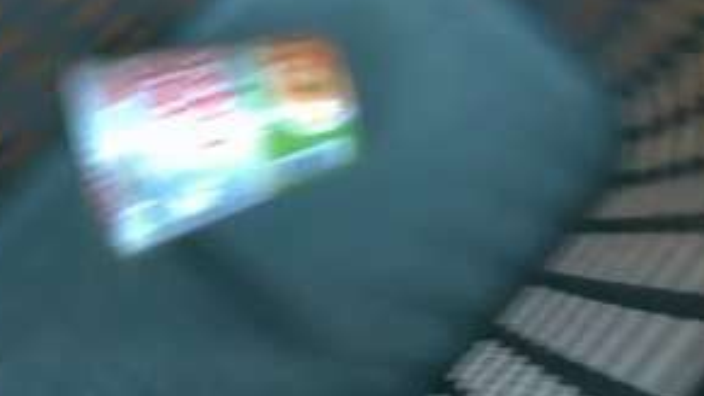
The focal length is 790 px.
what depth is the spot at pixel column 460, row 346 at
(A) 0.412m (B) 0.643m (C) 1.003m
(A) 0.412m
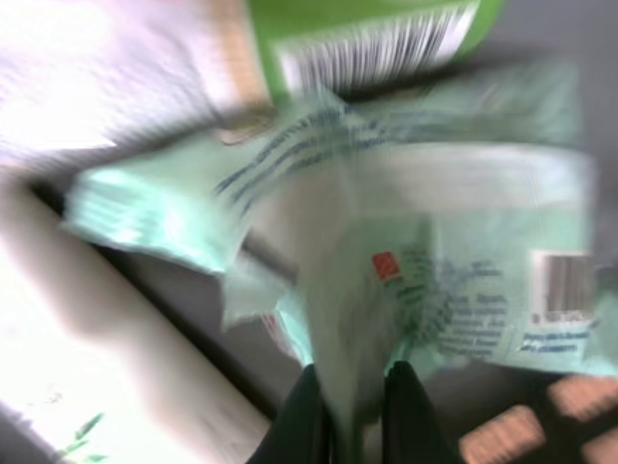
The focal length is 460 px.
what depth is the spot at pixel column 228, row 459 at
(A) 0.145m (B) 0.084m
(A) 0.145m
